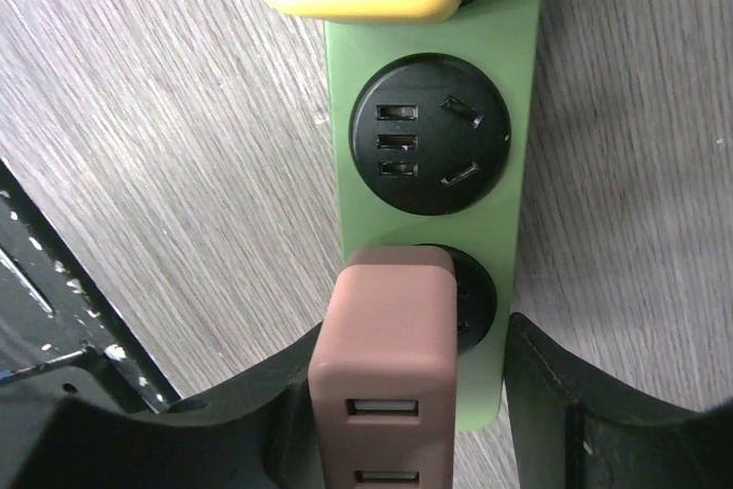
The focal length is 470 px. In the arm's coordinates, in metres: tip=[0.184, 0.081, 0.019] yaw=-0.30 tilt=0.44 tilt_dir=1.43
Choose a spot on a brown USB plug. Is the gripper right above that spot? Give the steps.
Brown USB plug: pixel (384, 376)
Spot straight below the gripper: (427, 320)
Gap right in the picture: about -0.002 m
Gap up in the picture: about 0.027 m (as if seen from straight overhead; perspective puts the point's pixel below the landing spot)
Picture right, in the arm's axes = (cos(yaw), sin(yaw)) = (cos(-0.30), sin(-0.30)) = (0.955, -0.296)
Picture up, in the arm's axes = (-sin(yaw), cos(yaw)) = (0.296, 0.955)
Move = gap right * picture right + gap up * picture up = -0.002 * (0.955, -0.296) + 0.027 * (0.296, 0.955) = (0.006, 0.026) m
New position = tip + move = (0.184, 0.081) + (0.006, 0.026) = (0.190, 0.107) m
Length of the move = sqrt(0.006^2 + 0.026^2) = 0.027 m
Lined up (within 0.02 m)? 0.027 >= 0.02, so no
